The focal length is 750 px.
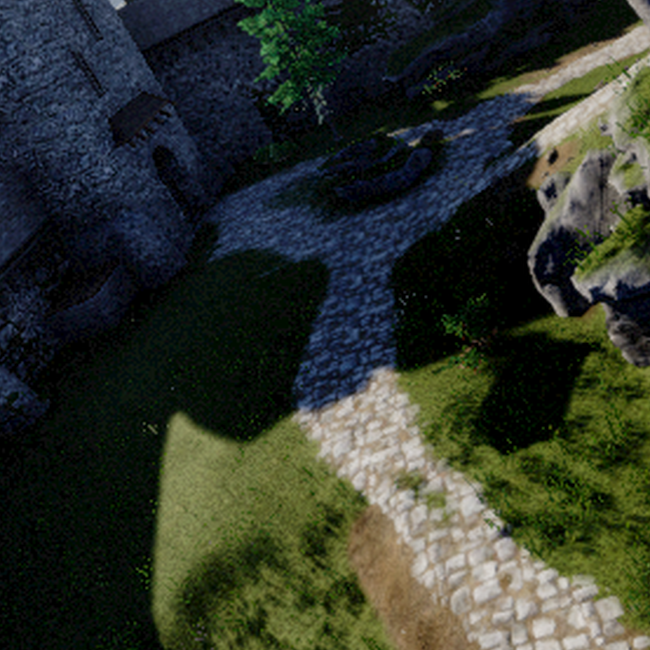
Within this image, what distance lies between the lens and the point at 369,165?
1065 inches

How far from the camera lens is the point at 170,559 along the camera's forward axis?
17844 millimetres

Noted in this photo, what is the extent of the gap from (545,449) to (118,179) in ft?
75.0

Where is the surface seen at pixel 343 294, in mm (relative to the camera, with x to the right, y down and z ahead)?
(580, -1028, 22041)

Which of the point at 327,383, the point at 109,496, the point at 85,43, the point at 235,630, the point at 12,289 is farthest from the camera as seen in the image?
the point at 85,43

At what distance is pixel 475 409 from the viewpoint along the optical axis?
15.2 metres

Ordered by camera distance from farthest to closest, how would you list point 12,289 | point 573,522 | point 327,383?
1. point 12,289
2. point 327,383
3. point 573,522

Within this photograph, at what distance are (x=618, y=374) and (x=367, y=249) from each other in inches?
428

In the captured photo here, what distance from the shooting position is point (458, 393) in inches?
616

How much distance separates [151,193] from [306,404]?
1798 cm

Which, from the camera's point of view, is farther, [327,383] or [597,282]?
[327,383]

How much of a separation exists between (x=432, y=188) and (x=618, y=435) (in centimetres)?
1326

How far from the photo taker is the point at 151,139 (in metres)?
34.8

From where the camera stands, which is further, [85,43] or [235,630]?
[85,43]

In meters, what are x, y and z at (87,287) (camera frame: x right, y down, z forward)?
(-9.30, -1.72, 30.46)

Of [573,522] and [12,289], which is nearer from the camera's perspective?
[573,522]

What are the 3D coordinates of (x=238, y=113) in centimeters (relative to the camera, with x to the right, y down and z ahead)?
(-506, -1250, 4275)

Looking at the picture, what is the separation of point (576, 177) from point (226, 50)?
3072cm

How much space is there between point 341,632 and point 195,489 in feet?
19.1

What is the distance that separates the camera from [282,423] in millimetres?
18516

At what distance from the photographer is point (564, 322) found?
52.1 ft

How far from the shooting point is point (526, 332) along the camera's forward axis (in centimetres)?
1632

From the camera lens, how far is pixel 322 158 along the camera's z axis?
113 feet
